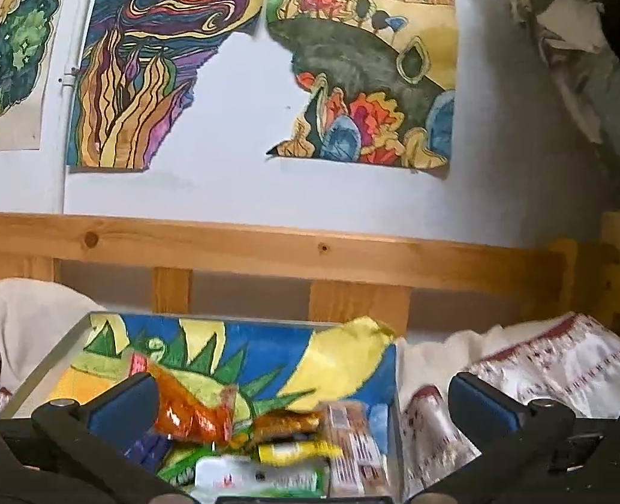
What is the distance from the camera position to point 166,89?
54.4 centimetres

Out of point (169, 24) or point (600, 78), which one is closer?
point (600, 78)

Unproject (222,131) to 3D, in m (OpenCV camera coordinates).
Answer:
(-0.111, -0.155, 0.555)

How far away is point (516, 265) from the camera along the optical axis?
0.509 m

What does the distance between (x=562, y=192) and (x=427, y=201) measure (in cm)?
20.5

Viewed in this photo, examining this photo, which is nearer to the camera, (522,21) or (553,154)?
(522,21)

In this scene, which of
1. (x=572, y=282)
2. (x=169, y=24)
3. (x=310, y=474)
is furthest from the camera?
(x=169, y=24)

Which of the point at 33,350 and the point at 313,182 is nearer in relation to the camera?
the point at 33,350

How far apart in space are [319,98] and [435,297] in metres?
0.287

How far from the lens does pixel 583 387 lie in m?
0.311

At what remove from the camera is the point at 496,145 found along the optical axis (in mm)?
555

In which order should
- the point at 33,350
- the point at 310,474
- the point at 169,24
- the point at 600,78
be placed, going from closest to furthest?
the point at 310,474 → the point at 600,78 → the point at 33,350 → the point at 169,24

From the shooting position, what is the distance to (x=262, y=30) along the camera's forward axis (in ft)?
1.765

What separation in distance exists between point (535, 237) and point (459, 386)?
52.7cm

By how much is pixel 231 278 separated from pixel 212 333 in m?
0.071

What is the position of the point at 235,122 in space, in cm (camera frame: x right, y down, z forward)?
(-9.5, -16.6, 55.4)

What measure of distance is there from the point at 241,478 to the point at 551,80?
61.5cm

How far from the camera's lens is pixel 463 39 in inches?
21.12

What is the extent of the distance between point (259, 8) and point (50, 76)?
0.316m

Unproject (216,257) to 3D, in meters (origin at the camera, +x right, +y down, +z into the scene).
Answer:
(-0.106, 0.006, 0.502)

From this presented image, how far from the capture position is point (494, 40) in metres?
0.535

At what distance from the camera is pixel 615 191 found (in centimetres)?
54.4

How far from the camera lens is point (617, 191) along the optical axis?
0.538 meters
